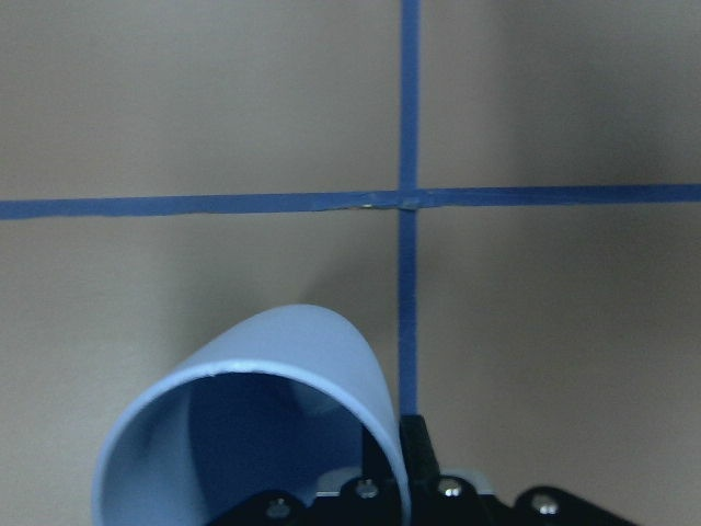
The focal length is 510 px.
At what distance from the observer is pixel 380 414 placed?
0.139 meters

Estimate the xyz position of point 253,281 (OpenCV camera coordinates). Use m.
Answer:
(-0.053, 0.009, 0.271)

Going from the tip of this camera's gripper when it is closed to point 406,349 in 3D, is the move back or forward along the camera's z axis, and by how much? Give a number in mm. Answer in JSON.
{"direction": "forward", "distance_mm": 111}

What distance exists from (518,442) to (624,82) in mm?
205

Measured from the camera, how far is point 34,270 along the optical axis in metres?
0.267

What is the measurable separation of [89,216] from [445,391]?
0.211 metres

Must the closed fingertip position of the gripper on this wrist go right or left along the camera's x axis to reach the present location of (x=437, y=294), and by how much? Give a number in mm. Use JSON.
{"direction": "right", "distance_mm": 33}

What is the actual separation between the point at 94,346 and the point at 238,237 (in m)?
0.095

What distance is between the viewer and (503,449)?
0.272 meters

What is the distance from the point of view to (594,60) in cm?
27.9

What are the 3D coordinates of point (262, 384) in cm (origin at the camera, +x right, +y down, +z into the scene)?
(-4.1, 5.4, 22.9)

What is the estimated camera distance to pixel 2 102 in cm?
26.8

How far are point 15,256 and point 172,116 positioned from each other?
111 millimetres

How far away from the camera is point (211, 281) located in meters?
0.270

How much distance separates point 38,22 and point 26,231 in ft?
0.369

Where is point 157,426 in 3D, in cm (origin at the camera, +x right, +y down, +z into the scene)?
(-6.1, 5.1, 15.9)

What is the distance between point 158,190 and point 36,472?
16.1 centimetres

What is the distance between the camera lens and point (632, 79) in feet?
0.918

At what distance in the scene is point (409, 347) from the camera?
0.890 ft

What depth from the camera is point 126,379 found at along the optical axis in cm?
26.7

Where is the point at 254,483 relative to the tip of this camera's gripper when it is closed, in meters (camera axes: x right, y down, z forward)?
(-0.048, 0.022, 0.024)

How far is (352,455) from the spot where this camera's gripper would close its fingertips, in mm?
55
